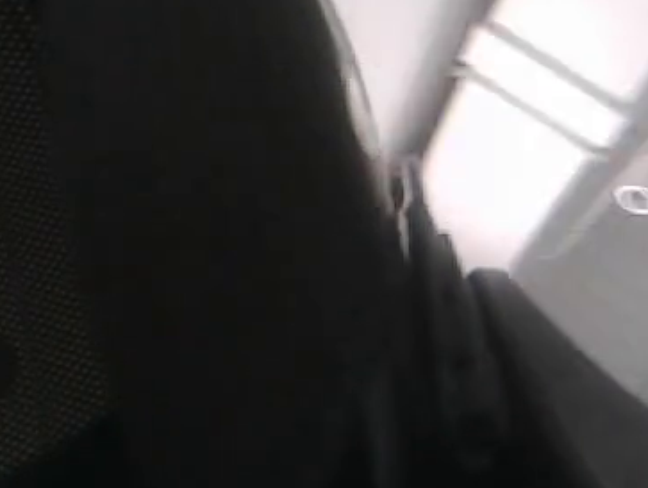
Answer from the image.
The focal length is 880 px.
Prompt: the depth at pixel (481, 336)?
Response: 101mm.

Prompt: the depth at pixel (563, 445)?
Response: 75mm.

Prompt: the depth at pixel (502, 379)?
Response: 93mm.

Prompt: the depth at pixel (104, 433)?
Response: 78mm.

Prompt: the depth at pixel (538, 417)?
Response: 83mm.

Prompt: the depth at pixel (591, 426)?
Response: 78mm.

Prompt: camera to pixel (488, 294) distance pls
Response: 110mm.

